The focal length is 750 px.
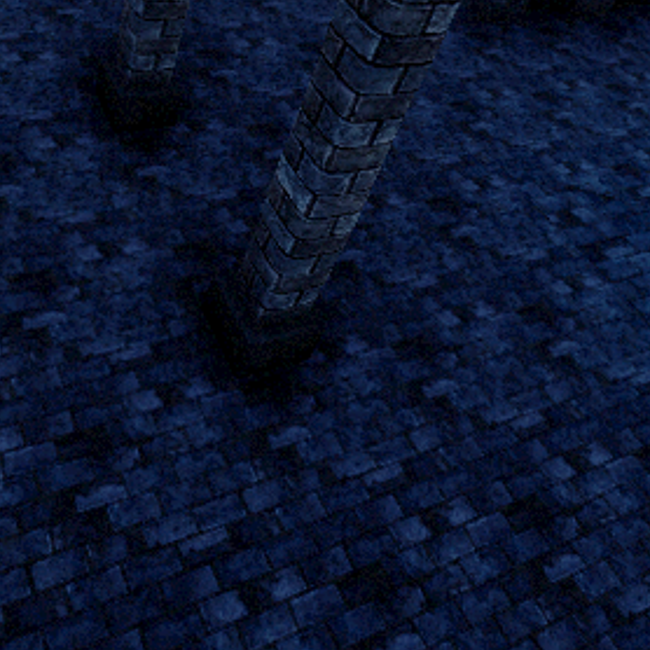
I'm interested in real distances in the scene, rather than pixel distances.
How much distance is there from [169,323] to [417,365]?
218cm

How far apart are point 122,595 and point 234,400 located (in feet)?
5.34

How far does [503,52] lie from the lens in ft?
36.4

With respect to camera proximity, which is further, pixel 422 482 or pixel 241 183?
pixel 241 183

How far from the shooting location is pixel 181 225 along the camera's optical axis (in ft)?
22.8

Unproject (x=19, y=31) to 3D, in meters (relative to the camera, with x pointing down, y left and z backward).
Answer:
(-3.42, 3.58, -7.91)

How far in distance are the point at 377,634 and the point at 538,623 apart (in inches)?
46.5

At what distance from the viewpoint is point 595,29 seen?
1255cm

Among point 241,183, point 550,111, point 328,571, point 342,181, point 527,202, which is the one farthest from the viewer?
point 550,111

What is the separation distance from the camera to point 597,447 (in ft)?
23.0

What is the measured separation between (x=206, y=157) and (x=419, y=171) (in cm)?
250

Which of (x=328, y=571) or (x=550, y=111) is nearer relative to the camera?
(x=328, y=571)

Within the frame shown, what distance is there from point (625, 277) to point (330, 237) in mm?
4585

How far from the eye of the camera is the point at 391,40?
3.95 metres

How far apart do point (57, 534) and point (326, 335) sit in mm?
2760

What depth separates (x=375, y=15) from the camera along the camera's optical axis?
388 cm

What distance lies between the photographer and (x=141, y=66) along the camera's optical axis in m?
6.95

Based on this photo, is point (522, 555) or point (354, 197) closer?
point (354, 197)

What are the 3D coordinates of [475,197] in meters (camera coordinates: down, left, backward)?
(-1.48, -1.64, -8.65)

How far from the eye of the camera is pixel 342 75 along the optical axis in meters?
4.24

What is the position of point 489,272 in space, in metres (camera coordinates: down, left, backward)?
(-0.60, -1.60, -7.94)

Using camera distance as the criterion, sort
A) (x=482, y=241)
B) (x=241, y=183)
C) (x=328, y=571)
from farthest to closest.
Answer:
(x=482, y=241) → (x=241, y=183) → (x=328, y=571)

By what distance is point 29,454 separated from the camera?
522cm
